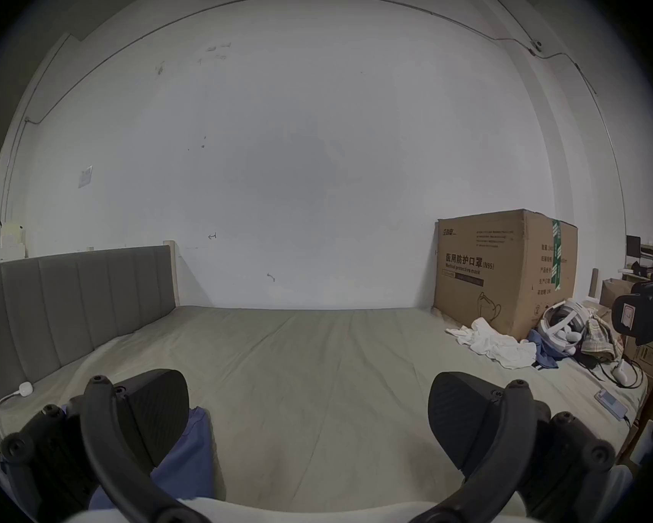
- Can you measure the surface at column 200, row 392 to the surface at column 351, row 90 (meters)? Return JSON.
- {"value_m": 1.544}
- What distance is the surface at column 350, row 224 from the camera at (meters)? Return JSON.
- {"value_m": 1.108}
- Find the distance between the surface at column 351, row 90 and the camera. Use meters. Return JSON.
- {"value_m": 1.028}
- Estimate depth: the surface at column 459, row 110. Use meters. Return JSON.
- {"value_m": 1.061}
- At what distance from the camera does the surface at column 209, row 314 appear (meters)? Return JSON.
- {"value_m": 0.946}
